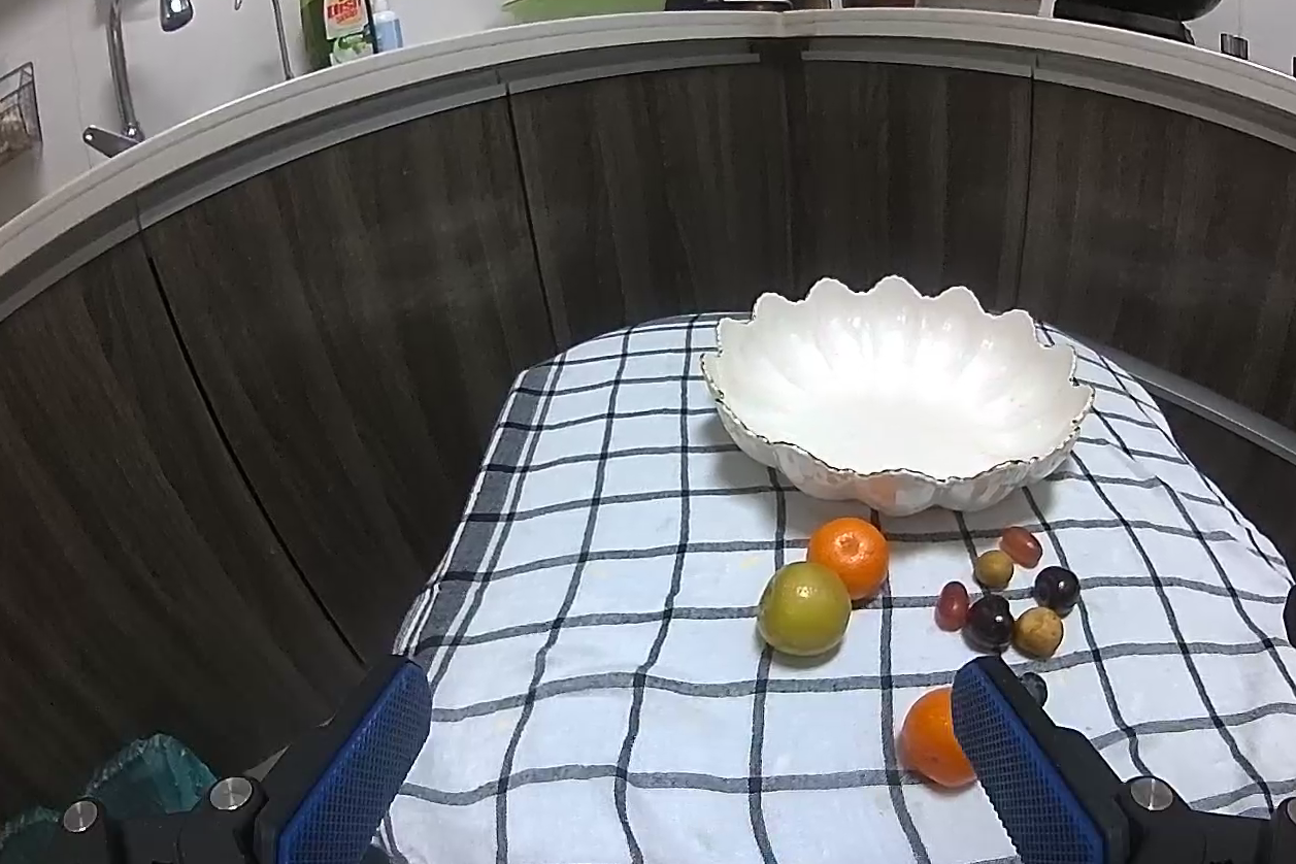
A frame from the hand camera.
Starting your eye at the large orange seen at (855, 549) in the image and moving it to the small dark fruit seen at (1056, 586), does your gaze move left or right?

Right.

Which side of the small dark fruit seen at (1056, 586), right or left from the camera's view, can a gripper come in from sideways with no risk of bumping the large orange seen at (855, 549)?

Right.

